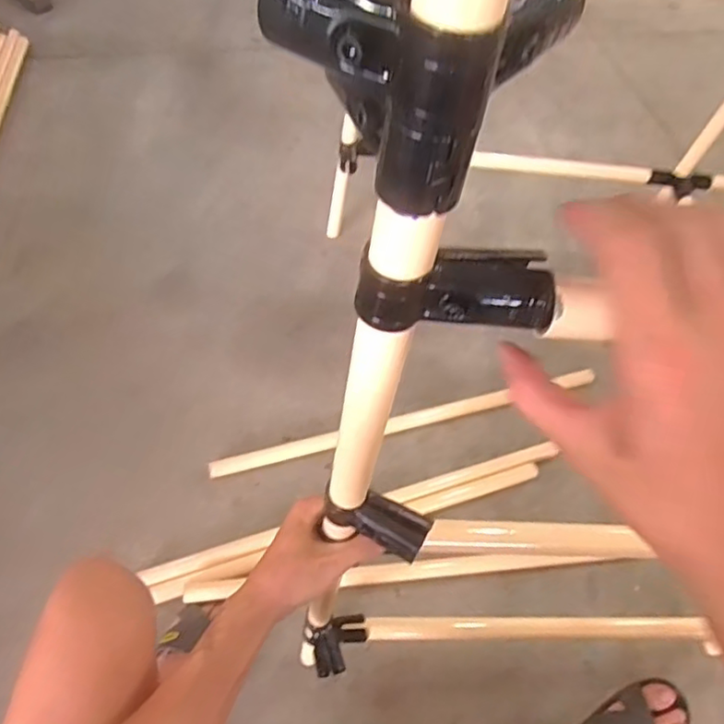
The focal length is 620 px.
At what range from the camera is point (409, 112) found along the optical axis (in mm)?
210

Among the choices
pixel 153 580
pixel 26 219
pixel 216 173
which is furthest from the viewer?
pixel 216 173

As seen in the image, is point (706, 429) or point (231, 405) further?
point (231, 405)

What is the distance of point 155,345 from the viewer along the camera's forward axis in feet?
3.808

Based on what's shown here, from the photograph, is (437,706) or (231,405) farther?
(231,405)

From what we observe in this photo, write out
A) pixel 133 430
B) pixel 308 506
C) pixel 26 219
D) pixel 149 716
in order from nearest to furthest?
pixel 149 716, pixel 308 506, pixel 133 430, pixel 26 219

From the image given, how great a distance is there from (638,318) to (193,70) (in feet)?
5.505

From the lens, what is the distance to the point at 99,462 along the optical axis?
3.480 feet

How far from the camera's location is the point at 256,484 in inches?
40.99

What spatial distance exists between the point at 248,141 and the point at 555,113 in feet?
2.952

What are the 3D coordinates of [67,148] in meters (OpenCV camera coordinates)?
(-0.700, -0.503, 1.433)

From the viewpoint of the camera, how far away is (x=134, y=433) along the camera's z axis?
1100 millimetres

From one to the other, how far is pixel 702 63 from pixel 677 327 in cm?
213.7

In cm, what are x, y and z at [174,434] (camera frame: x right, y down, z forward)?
(-35.0, 13.6, 111.3)

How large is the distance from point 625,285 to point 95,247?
1.176 m

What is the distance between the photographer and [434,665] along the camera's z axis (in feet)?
3.023

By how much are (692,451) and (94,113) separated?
1.607 meters

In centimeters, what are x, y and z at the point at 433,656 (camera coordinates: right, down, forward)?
(10.3, 44.5, 92.6)

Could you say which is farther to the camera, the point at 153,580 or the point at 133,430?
the point at 133,430

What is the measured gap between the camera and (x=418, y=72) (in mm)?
199

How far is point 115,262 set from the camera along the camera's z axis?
1.186m

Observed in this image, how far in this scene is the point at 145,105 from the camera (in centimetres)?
156.3

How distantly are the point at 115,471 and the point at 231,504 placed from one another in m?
0.235
